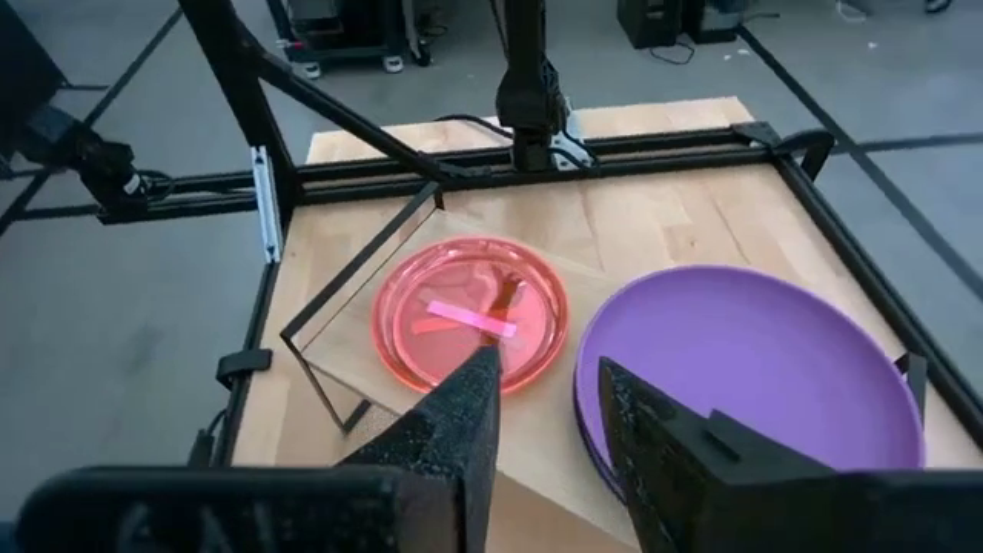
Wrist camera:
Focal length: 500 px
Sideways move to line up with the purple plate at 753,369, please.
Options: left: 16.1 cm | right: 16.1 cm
right: 16.1 cm
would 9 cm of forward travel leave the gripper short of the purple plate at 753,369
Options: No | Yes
Yes
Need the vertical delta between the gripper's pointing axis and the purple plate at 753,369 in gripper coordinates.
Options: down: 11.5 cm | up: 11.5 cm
down: 11.5 cm
